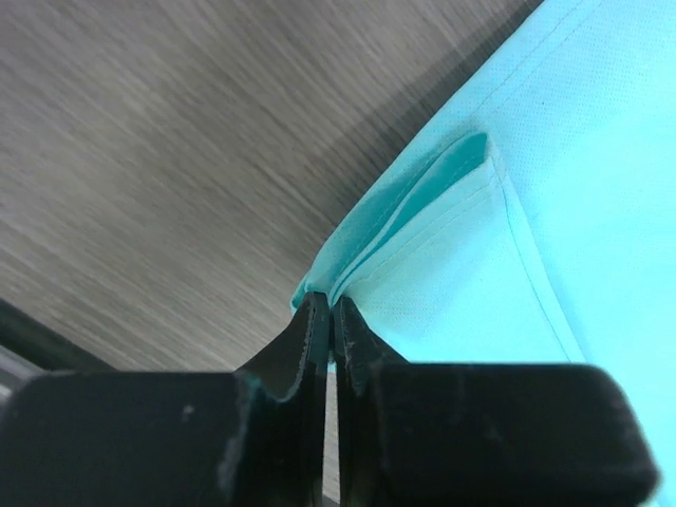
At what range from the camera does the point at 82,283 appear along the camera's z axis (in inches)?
6.82

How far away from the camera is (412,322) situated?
0.582 feet

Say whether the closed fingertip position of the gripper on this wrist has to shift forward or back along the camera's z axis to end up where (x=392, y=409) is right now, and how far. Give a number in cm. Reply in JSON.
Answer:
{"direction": "back", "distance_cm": 11.7}

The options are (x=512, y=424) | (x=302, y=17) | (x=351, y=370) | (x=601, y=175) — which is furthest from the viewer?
(x=601, y=175)

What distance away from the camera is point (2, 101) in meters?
0.144

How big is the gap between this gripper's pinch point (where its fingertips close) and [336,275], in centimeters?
1.5

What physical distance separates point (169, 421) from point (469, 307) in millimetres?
164

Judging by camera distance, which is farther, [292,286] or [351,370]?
[292,286]

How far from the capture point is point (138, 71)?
0.146 metres

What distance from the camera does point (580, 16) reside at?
14.8 centimetres

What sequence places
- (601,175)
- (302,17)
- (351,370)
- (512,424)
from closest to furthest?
(512,424)
(351,370)
(302,17)
(601,175)

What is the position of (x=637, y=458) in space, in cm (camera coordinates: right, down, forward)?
(2.2, 1.5, 3.1)

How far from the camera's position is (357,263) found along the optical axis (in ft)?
0.524

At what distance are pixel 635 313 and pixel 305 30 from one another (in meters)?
0.191

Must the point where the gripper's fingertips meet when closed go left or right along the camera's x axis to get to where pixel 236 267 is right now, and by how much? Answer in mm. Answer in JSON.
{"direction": "left", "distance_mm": 41}

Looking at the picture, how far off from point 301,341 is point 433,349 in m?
0.104

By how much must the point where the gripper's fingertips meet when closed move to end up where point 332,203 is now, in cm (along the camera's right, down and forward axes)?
(0.1, -4.0, 2.3)

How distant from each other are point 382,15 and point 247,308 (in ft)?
0.427

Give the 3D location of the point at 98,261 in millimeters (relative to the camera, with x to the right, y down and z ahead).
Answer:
(-100, 2, 170)

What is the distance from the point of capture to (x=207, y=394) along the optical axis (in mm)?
33

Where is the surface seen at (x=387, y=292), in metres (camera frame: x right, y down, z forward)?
(0.020, 0.015, 0.171)

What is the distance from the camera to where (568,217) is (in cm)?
17.2

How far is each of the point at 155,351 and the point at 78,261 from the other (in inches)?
2.03

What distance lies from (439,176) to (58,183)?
0.145 m

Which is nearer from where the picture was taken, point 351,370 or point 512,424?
point 512,424

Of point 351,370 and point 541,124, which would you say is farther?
point 541,124

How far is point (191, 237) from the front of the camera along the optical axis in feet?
0.561
